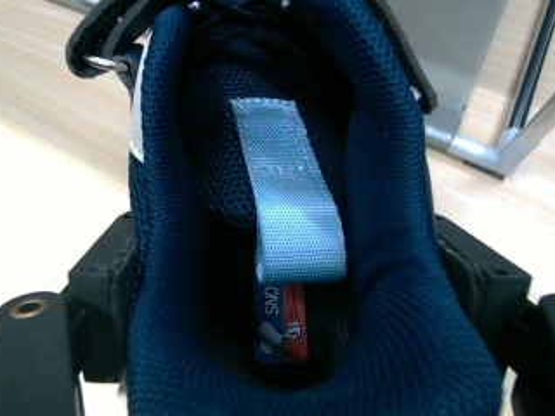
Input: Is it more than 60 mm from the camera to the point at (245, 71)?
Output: yes
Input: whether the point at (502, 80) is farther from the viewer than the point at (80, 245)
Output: yes
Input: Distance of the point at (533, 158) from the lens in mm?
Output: ~229 mm
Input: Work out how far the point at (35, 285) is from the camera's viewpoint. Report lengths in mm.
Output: ~183 mm
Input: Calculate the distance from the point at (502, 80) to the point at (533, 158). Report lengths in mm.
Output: ~59 mm
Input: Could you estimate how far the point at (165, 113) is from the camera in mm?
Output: ~77 mm
